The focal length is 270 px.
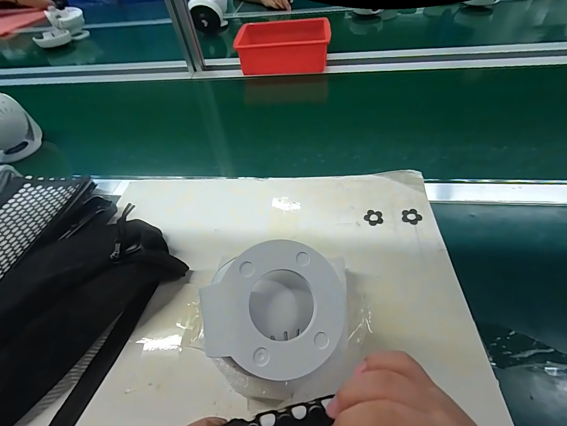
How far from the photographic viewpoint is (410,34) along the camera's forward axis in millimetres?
961

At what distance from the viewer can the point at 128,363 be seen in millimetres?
295

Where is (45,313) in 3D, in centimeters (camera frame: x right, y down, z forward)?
(-25.5, 10.8, 29.0)

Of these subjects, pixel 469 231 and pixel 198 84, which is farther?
pixel 198 84

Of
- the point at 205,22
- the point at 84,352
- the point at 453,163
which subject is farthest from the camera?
the point at 205,22

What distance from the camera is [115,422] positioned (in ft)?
0.862

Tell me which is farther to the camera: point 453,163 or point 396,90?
point 396,90

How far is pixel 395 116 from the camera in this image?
66.9cm

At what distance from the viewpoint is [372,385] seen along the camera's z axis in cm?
15.8

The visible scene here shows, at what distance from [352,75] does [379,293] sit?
22.73 inches

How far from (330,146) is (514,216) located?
0.986 ft

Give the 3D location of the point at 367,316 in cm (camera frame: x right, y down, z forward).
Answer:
(9.4, 11.6, 30.3)

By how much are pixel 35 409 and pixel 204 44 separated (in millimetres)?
1053

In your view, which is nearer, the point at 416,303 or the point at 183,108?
the point at 416,303

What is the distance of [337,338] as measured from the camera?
192 millimetres

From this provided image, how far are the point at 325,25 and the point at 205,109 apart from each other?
15.67 inches

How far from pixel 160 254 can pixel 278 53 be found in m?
0.566

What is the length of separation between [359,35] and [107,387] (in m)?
1.149

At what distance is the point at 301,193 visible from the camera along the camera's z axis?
17.02 inches

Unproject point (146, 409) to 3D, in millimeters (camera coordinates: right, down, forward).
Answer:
(-136, 194, 267)

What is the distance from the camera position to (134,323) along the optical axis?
1.057 feet

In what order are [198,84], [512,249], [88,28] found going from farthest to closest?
[88,28] → [198,84] → [512,249]

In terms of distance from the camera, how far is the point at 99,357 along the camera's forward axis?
0.299m
